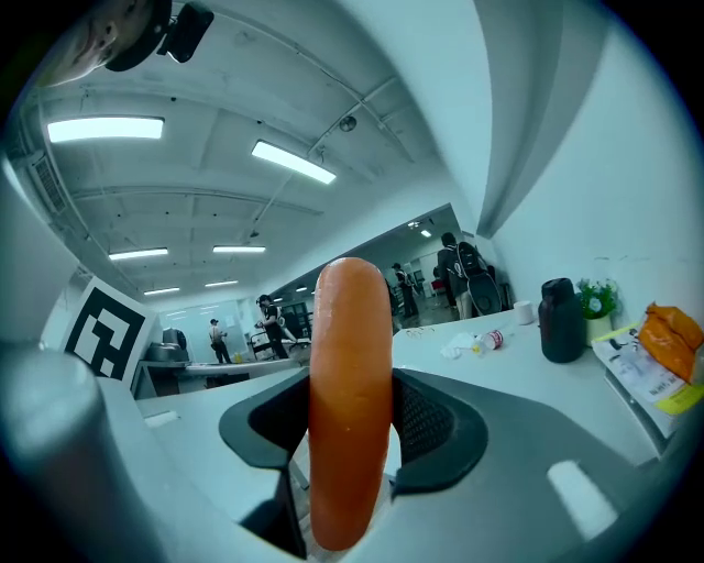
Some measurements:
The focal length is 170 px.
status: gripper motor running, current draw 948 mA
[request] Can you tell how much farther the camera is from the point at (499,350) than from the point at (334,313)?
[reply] The point at (499,350) is farther by 38 cm.
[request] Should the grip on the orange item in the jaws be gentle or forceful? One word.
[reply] Gentle
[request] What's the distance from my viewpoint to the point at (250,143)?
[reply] The point at (250,143) sits about 155 cm away.
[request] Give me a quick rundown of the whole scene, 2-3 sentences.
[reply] A dark gripper holds an orange, sausage-like item upright over a pale table in a large indoor room. On the right side of the table are a dark bottle, a small potted plant and an orange packet, with a black-and-white marker on the left. Several people are standing in the background under ceiling lights.
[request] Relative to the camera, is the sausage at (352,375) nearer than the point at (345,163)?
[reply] yes
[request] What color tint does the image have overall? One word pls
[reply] Teal
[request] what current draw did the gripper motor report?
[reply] 948 mA
